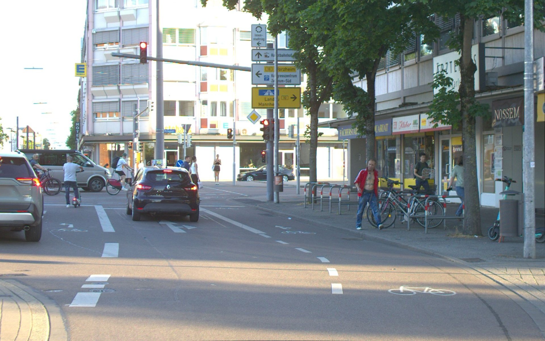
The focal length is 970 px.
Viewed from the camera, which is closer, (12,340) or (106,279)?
(12,340)

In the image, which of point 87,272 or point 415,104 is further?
point 415,104

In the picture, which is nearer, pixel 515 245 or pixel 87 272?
pixel 87 272

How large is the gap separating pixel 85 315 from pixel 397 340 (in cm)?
294

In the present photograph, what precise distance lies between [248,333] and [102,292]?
2.95 m

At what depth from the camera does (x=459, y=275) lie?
13.2 meters

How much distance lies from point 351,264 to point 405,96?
924 inches

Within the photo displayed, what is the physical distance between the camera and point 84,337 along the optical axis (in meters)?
7.95

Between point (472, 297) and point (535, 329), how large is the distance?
6.65 ft

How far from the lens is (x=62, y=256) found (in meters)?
15.3

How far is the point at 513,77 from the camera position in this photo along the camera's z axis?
28.2 metres

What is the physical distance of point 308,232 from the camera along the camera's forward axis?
22.5 meters

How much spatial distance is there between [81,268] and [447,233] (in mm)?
9864

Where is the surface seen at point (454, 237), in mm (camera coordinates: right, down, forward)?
(3759, 1417, 19837)

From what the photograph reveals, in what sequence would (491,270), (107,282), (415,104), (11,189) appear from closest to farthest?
(107,282) < (491,270) < (11,189) < (415,104)

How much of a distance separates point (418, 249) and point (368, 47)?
5.95 metres

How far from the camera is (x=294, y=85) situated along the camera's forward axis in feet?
125

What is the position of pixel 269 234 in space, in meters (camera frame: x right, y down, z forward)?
(-0.03, 1.47, 21.23)

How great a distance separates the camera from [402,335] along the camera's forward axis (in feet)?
27.3

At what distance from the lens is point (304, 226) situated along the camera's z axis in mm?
24270

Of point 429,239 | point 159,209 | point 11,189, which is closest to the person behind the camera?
point 11,189

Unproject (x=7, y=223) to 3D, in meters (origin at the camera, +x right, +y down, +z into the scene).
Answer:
(-4.60, 0.98, 17.03)

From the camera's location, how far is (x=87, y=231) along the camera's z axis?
820 inches
